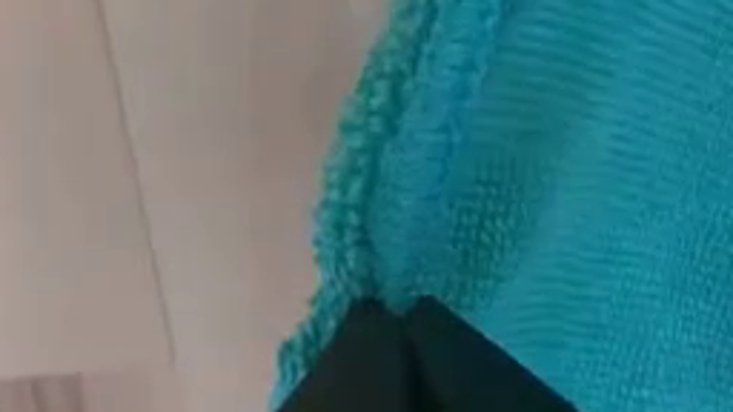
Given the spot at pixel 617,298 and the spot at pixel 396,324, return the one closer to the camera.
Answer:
The nearer one is the spot at pixel 396,324.
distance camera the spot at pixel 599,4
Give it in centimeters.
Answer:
It's 13.8 centimeters away.
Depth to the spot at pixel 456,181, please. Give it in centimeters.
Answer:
Approximately 13.8 centimeters.
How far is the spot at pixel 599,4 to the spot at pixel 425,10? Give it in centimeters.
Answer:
Looks like 2.7 centimeters.
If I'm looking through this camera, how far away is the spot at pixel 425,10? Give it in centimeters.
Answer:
The camera is 13.1 centimeters from the spot at pixel 425,10.
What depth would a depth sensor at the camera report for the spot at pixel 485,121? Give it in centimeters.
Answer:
It's roughly 13.8 centimeters from the lens.
